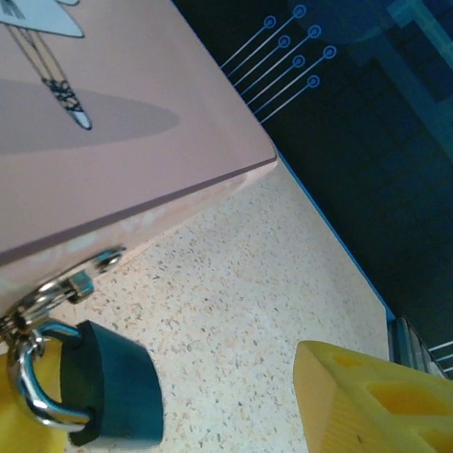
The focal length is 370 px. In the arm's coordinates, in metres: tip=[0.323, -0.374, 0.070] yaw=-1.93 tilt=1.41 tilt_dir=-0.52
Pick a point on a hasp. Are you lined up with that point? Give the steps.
Hasp: pixel (41, 300)
Where the gripper would land if lowered vertically: (63, 422)
Gap right in the picture ~ -0.042 m
Gap up in the picture ~ -0.009 m, after correcting for the viewing angle (in raw pixels, the point is above the landing spot)
Picture right, in the arm's axes = (cos(yaw), sin(yaw)) = (cos(-1.93), sin(-1.93)) = (-0.352, -0.936)
Picture up, in the arm's axes = (-sin(yaw), cos(yaw)) = (0.936, -0.352)
Move = gap right * picture right + gap up * picture up = -0.042 * (-0.352, -0.936) + (-0.009) * (0.936, -0.352) = (0.006, 0.042) m
Target = tip + move = (0.323, -0.374) + (0.006, 0.042) = (0.329, -0.332) m
Distance to move = sqrt(0.006**2 + 0.042**2) = 0.042 m
Lined up (within 0.02 m)? 0.042 >= 0.02, so no
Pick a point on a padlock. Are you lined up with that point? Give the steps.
Padlock: pixel (109, 381)
Where the gripper would land if lowered vertically: (63, 422)
Gap right in the picture ~ -0.023 m, after correcting for the viewing angle (in raw pixels, the point is right of the landing spot)
Gap up in the picture ~ -0.015 m, after correcting for the viewing angle (in raw pixels, the point is above the landing spot)
Picture right, in the arm's axes = (cos(yaw), sin(yaw)) = (cos(-1.93), sin(-1.93)) = (-0.352, -0.936)
Picture up, in the arm's axes = (-sin(yaw), cos(yaw)) = (0.936, -0.352)
Move = gap right * picture right + gap up * picture up = -0.023 * (-0.352, -0.936) + (-0.015) * (0.936, -0.352) = (-0.006, 0.027) m
Target = tip + move = (0.323, -0.374) + (-0.006, 0.027) = (0.317, -0.347) m
Distance to move = sqrt((-0.006)**2 + 0.027**2) = 0.028 m
Lined up (within 0.02 m)? 0.028 >= 0.02, so no
